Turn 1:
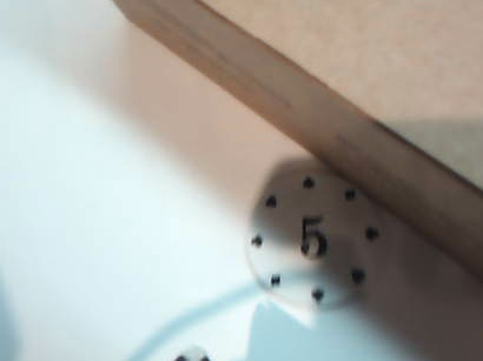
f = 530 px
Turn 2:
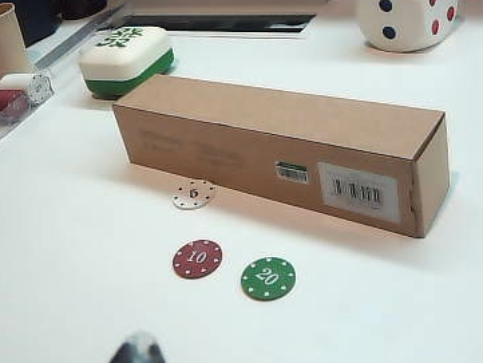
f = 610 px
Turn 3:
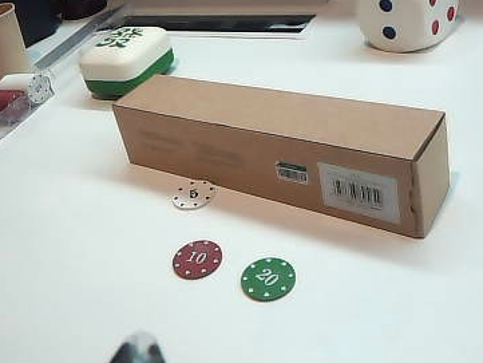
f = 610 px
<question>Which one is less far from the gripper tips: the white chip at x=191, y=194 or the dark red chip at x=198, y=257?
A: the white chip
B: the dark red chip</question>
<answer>B</answer>
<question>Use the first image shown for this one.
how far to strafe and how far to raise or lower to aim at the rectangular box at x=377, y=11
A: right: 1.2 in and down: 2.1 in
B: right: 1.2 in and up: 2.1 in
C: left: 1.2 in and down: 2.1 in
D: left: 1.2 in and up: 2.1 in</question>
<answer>B</answer>
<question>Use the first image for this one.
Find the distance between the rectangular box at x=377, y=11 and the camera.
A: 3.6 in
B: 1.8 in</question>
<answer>A</answer>
